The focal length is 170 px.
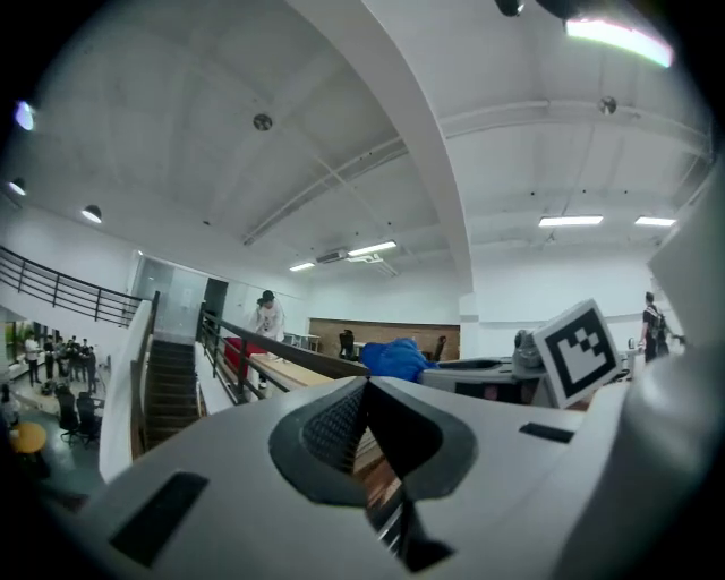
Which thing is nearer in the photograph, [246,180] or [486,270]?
[246,180]

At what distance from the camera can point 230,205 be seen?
128.10 inches

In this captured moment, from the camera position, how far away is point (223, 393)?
62.92 inches

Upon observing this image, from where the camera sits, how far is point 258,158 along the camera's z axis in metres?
2.15

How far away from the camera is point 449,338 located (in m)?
3.75

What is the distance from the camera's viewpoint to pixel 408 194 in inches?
104.42

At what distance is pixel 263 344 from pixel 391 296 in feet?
13.14

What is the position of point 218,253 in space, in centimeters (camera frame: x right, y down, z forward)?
(-464.7, -122.0, 433.8)

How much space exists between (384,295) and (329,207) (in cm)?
276.2

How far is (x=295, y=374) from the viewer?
120.2 cm

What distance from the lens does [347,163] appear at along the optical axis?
2.11 meters

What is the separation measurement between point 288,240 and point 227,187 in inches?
86.92

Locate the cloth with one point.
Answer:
(395, 357)

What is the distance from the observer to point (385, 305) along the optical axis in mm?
4812

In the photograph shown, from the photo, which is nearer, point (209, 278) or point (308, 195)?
point (308, 195)

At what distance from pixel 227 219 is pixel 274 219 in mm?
1705

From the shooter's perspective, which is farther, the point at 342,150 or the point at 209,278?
the point at 209,278

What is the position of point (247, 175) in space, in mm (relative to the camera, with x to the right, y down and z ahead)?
(-2222, -2202, 2466)
